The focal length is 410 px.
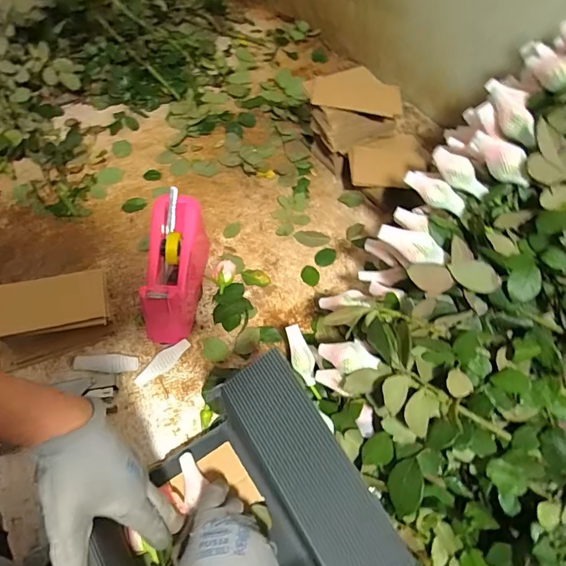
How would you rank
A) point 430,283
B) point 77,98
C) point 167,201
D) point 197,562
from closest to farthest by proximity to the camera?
point 197,562
point 430,283
point 167,201
point 77,98

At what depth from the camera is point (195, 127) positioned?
2.753 feet

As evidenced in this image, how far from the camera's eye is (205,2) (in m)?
1.073

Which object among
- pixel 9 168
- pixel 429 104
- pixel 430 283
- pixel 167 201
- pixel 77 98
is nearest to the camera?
pixel 430 283

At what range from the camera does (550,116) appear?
18.96 inches

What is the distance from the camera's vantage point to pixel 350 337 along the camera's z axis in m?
0.519

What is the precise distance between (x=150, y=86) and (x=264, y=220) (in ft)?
1.324

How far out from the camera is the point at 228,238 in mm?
721

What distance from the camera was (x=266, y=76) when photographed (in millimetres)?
973

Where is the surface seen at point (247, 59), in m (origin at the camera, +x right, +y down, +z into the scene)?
(-0.085, -0.539, 0.999)

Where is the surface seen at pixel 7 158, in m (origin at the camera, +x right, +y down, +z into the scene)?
(-0.501, -0.227, 0.754)

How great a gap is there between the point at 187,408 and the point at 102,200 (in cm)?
40.7

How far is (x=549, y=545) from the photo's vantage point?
0.383m

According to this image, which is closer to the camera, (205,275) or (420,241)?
(420,241)

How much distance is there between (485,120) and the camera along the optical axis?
513 mm

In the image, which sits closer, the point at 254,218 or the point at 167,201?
the point at 167,201

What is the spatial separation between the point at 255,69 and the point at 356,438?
0.855 m

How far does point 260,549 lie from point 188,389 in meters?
0.241

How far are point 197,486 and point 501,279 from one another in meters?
0.408

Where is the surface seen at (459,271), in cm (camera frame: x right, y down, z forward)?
(19.4, -1.3, 45.7)

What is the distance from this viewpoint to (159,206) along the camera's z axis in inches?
24.45

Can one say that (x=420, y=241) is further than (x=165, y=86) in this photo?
No

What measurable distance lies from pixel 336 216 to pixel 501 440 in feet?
1.493
